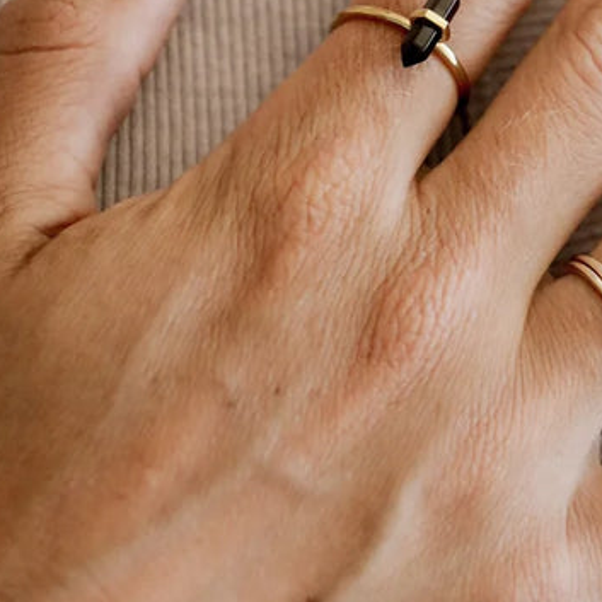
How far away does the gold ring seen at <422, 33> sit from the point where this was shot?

From where the picture was taken, the gold ring seen at <422, 33> is about 33.3 cm away.

